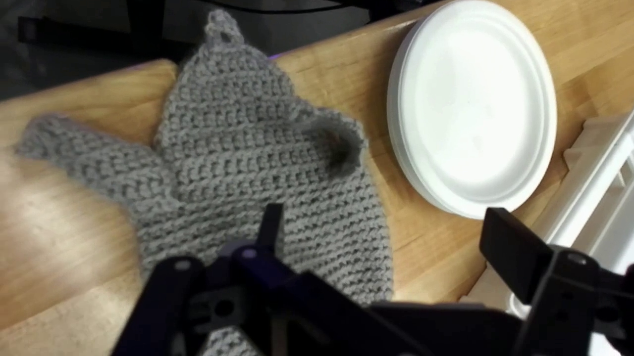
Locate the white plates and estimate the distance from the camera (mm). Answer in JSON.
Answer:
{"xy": [473, 108], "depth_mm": 266}

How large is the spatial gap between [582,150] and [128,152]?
0.347 meters

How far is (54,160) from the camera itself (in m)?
0.157

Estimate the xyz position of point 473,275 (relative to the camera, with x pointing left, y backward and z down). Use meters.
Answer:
(-0.123, -0.287, 0.077)

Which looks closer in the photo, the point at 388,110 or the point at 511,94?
the point at 388,110

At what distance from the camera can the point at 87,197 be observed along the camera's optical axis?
17.9cm

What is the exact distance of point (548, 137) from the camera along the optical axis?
0.283 m

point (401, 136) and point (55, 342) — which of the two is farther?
point (401, 136)

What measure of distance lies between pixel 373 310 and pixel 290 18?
1.150 meters

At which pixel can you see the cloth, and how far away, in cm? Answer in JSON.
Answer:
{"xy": [267, 163], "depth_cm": 20.4}

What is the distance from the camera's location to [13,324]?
16.9 centimetres

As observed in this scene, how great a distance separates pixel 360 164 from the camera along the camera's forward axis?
0.657ft

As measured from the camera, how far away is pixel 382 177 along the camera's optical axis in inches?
9.81

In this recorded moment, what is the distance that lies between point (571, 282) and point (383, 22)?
0.670 ft

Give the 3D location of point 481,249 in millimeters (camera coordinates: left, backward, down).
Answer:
(-73, -161, 32)

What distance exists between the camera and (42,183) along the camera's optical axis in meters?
0.171

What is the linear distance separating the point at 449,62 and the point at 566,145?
0.527ft

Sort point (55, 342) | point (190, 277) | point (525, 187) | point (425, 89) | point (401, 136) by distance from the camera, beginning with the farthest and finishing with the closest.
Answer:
point (525, 187) → point (425, 89) → point (401, 136) → point (55, 342) → point (190, 277)

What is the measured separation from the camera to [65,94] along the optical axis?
174 mm
